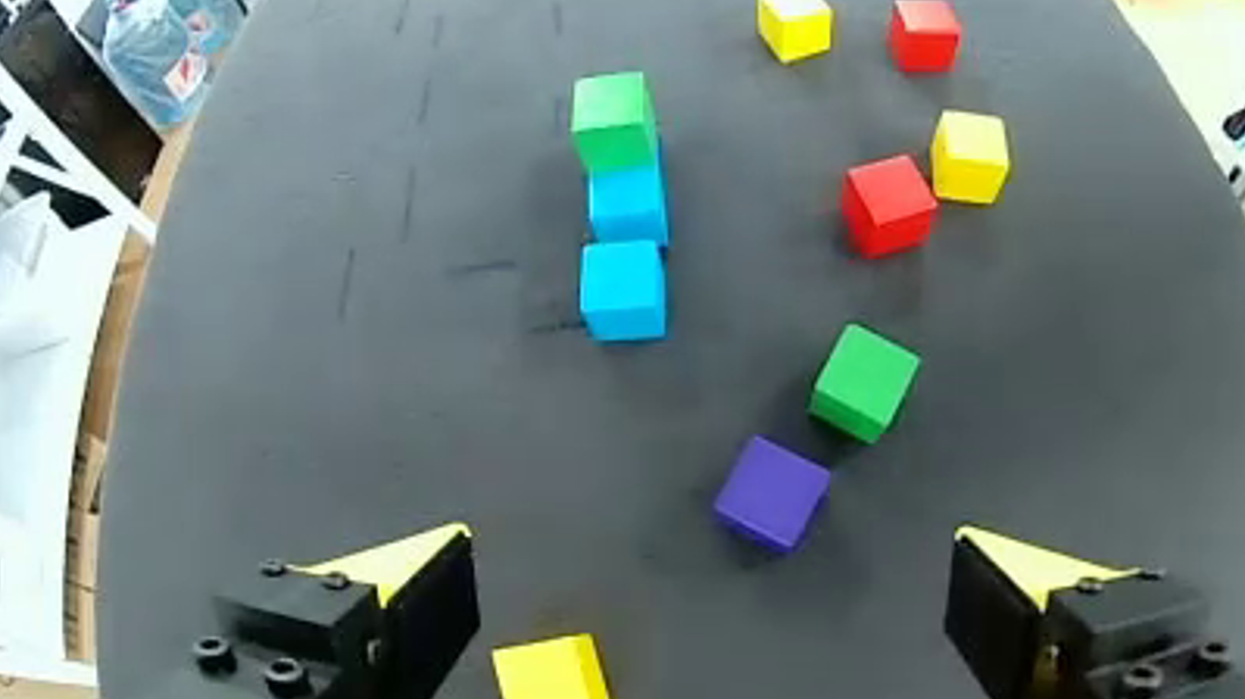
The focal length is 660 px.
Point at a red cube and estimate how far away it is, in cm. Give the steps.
Location: (890, 207)
Opposite edges: (878, 164), (899, 249)
Span in pixels = sqrt((899 - 878)^2 + (249 - 164)^2) = 88 px
Actual span ≈ 3.8 cm
Distance = focal length * actual span / span in pixels = 660 * 3.8 / 88 = 28.5 cm
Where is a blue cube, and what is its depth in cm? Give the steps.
Location: (622, 269)
Opposite edges: (581, 291), (663, 291)
Span in pixels = 663 - 581 = 82 px
Actual span ≈ 3.2 cm
Distance = focal length * actual span / span in pixels = 660 * 3.2 / 82 = 25.8 cm
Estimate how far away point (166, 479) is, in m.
0.251
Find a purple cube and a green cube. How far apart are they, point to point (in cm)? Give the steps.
Purple cube: pixel (775, 488), depth ≈ 21.4 cm
Green cube: pixel (862, 379), depth ≈ 23.1 cm
Difference in the image plane ≈ 4.8 cm
Depth difference = 23.1 - 21.4 = 1.7 cm
Straight-line distance = sqrt(difference in the image plane^2 + depth difference^2) = sqrt(4.8^2 + 1.7^2) = 5.1 cm
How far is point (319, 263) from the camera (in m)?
0.306
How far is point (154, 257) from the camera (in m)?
0.320
